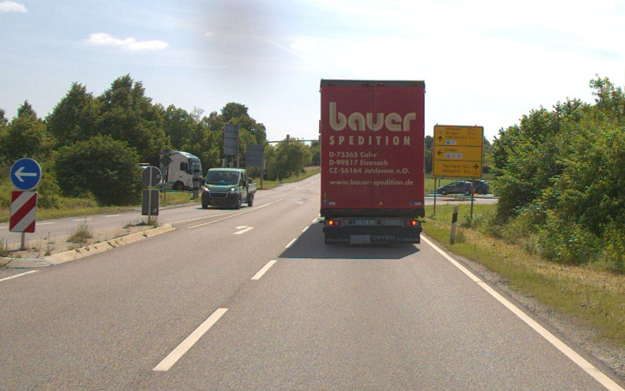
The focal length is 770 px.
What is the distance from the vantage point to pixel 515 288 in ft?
37.8

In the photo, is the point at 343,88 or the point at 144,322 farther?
the point at 343,88

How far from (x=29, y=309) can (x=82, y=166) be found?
4426 cm

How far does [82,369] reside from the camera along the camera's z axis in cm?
650

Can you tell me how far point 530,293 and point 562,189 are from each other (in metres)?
10.9

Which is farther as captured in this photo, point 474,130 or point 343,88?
point 474,130

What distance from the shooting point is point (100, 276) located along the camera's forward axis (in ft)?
41.2

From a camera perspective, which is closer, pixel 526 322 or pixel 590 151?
pixel 526 322

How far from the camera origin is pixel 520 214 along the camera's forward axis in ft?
85.6

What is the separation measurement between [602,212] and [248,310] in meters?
11.3

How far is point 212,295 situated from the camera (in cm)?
1056

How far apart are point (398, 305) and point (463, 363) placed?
3.23 meters

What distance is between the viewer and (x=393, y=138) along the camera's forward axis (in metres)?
18.4

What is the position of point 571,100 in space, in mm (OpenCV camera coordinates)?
(11966, -4190, 34779)

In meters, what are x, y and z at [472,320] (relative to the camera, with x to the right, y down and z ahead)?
(1.84, 1.37, 8.76)

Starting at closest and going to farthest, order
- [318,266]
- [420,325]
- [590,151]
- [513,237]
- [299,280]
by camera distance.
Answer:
[420,325] < [299,280] < [318,266] < [590,151] < [513,237]

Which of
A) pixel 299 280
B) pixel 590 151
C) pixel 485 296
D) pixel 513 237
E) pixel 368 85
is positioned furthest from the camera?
pixel 513 237

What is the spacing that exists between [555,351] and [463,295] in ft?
11.8

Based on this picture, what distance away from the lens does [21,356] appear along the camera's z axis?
6907 mm

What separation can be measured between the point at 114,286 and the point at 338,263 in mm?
4938

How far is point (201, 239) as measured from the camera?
20487 millimetres

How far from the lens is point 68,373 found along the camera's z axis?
636cm

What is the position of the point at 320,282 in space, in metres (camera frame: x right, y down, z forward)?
(0.13, 1.30, 12.13)
